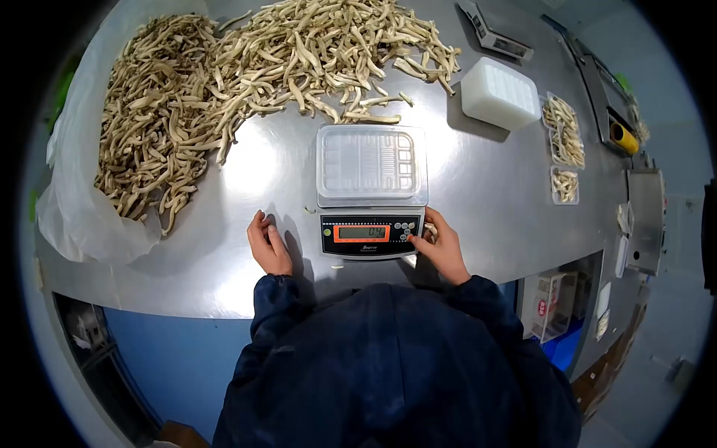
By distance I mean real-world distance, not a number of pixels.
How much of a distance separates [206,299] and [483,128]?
0.795 metres

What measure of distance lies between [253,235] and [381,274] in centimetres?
27.0

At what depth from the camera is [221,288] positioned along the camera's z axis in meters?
0.449

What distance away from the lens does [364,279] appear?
1.566 feet

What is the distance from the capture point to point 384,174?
36.0cm

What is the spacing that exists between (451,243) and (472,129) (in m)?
0.307

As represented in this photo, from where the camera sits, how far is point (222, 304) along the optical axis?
1.471 ft

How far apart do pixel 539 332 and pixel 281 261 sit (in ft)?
5.611

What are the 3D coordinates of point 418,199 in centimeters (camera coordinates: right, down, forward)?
(7.9, -6.3, 37.7)

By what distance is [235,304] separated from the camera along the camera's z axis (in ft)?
1.521

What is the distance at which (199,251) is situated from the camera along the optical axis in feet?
1.387

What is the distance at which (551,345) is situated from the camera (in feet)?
3.861

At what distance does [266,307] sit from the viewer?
362 millimetres

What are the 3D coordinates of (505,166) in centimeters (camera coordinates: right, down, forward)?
(34.6, -18.3, 49.5)

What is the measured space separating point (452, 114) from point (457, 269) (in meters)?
0.365

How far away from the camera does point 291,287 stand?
399 millimetres

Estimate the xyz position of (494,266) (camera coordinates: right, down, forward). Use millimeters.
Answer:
(304, 70, 505)
